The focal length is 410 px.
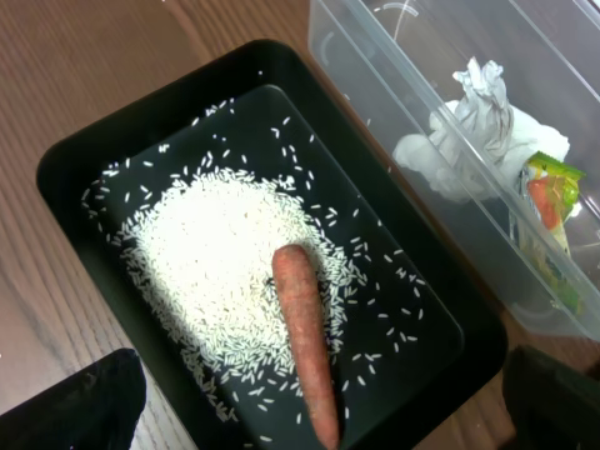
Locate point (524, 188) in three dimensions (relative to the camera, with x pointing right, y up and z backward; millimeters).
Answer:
(167, 27, -293)

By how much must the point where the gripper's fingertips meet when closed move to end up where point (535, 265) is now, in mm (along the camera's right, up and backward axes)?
(132, 11, -130)

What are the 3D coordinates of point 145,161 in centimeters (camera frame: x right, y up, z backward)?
(-11.1, 4.6, -29.9)

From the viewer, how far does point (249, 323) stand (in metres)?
0.273

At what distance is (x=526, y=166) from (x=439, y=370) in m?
0.162

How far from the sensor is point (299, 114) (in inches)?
12.44

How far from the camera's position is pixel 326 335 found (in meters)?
0.275

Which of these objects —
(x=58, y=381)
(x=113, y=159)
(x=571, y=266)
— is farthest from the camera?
(x=113, y=159)

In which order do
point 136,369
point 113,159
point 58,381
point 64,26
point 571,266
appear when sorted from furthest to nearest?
1. point 64,26
2. point 113,159
3. point 58,381
4. point 571,266
5. point 136,369

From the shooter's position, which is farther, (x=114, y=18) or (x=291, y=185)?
(x=114, y=18)

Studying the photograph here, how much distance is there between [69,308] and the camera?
0.272 metres

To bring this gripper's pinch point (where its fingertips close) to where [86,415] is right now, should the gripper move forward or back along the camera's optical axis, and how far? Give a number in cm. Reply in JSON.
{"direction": "back", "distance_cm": 2.0}

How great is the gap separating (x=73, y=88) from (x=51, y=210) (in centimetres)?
11.7

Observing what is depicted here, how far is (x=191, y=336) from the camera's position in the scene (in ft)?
0.881

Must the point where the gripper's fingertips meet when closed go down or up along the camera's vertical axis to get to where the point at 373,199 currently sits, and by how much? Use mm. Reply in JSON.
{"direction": "up", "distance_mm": 53}

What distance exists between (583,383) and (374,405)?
8.47 inches

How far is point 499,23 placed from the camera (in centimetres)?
35.2

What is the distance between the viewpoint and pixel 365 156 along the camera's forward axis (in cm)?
27.9

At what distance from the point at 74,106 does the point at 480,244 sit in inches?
12.10

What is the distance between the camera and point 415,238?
278mm

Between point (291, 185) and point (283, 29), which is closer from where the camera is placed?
point (291, 185)

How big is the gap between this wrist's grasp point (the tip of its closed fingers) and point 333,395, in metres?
0.175

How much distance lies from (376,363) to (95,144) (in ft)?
0.781

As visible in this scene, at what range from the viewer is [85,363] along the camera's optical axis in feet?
0.866

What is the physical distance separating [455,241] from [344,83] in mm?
145

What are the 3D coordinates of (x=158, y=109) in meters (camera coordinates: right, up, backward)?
(-0.097, 0.079, -0.283)

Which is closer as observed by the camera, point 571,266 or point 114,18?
point 571,266
